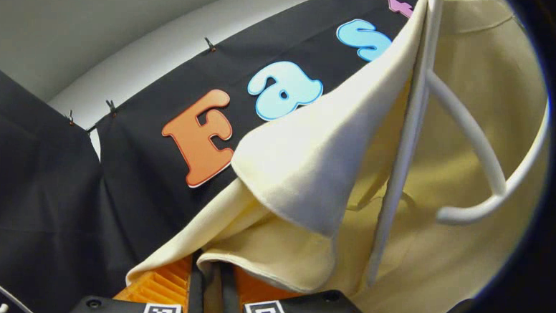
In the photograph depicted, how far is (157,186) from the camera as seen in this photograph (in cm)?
67.6

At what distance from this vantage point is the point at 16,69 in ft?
2.124

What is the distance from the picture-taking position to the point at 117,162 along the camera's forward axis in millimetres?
730

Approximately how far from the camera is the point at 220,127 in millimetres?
718

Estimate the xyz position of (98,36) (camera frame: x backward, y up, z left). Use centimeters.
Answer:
(-96.6, 92.1, 113.0)

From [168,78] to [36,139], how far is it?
62.4cm

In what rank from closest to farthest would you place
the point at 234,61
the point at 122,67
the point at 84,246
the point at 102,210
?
the point at 84,246, the point at 102,210, the point at 234,61, the point at 122,67

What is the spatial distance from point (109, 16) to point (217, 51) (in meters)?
0.956

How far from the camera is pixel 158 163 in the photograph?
0.706 metres

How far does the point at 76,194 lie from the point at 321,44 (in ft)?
3.362

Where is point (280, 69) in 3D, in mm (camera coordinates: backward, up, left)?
(-726, 326, -22)

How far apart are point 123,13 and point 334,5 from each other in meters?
1.309

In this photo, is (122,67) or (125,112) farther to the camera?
(122,67)

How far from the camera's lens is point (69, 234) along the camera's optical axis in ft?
1.388

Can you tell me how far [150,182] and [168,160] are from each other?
107mm

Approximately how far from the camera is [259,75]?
74.7 cm

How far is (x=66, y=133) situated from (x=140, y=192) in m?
0.407

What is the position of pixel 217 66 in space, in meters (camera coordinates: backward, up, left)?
(-0.808, 0.401, 0.221)

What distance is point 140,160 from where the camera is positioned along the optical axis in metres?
0.723

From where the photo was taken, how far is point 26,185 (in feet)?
1.078

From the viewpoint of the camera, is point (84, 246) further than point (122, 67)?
No

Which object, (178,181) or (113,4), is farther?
(113,4)

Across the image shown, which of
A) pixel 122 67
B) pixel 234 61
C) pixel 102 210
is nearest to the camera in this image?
pixel 102 210
